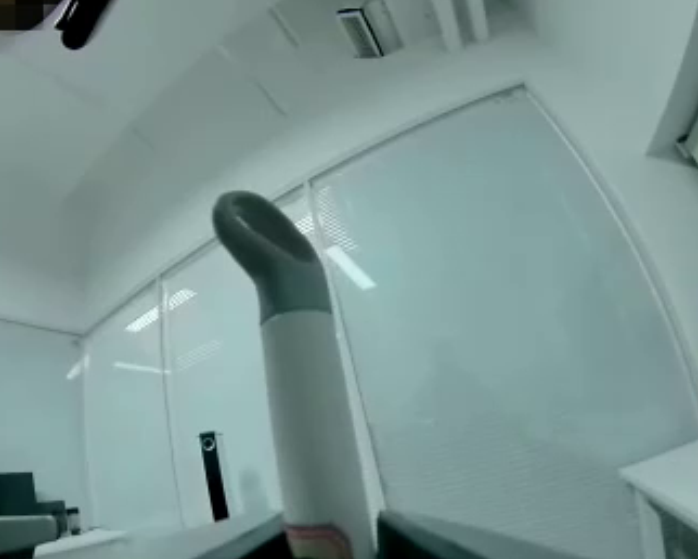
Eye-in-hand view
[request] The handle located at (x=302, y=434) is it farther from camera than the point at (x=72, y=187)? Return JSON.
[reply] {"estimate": false}
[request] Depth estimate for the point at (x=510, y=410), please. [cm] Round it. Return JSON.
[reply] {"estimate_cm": 95}
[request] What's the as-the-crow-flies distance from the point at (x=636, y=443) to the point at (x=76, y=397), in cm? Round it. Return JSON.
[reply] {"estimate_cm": 325}
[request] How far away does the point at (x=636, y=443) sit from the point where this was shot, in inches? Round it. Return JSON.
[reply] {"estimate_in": 29}
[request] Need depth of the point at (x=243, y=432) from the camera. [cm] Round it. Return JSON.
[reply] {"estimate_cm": 133}
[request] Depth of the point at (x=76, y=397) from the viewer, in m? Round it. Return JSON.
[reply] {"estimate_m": 1.96}
